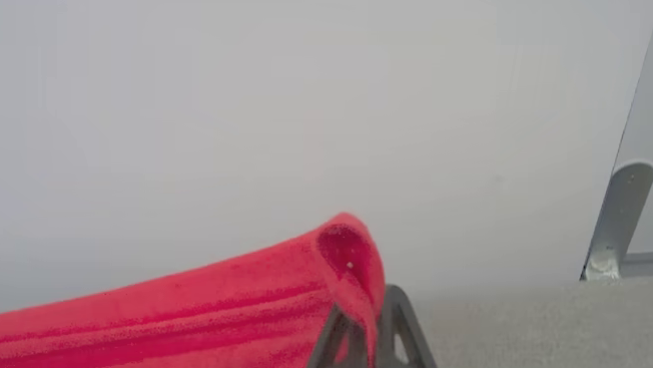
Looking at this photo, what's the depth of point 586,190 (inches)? 17.2 inches
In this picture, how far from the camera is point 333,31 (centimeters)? 35.8 centimeters
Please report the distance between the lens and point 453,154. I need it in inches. 16.5 inches
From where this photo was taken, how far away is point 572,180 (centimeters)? 43.1 centimeters
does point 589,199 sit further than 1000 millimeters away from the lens no
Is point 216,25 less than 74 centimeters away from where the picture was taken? yes
